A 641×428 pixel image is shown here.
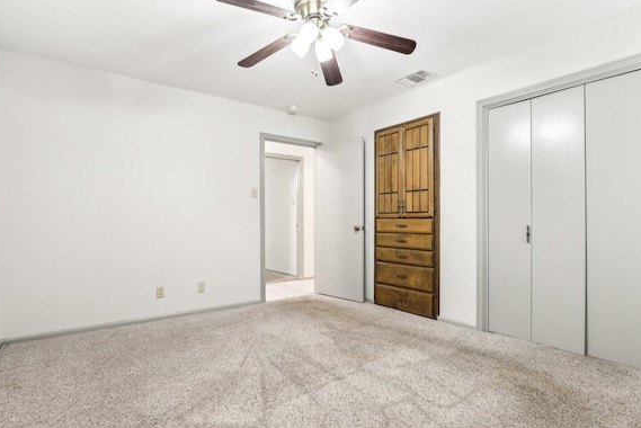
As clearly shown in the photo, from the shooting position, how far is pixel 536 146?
290cm

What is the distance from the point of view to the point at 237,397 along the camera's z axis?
2.03 meters

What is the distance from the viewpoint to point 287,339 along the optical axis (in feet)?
9.97

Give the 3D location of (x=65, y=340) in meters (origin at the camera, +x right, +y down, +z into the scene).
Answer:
(-2.16, 1.08, 3.05)

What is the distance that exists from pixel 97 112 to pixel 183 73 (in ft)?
2.87

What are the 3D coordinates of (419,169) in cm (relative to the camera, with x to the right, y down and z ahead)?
(107, -48, 381)

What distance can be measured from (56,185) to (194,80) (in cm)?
161

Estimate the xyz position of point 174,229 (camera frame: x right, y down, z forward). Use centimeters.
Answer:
(-156, 16, 384)

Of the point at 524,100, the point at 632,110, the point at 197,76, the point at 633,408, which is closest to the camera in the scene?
the point at 633,408

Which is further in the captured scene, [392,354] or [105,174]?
[105,174]

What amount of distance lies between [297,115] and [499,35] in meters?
2.68

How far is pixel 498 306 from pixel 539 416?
148cm

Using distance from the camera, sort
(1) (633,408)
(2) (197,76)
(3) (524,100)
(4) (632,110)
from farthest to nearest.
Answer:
(2) (197,76)
(3) (524,100)
(4) (632,110)
(1) (633,408)

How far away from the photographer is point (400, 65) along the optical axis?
130 inches

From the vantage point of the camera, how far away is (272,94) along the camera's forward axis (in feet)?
13.3

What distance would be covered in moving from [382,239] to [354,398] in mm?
2437

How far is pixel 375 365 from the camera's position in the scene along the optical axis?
245 centimetres

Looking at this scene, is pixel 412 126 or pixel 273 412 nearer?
pixel 273 412

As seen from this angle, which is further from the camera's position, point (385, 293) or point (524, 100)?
point (385, 293)

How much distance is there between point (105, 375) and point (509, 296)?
10.4 feet

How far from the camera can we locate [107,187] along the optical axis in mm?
3457

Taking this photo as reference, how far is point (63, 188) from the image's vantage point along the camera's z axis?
325 cm

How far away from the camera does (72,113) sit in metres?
3.31
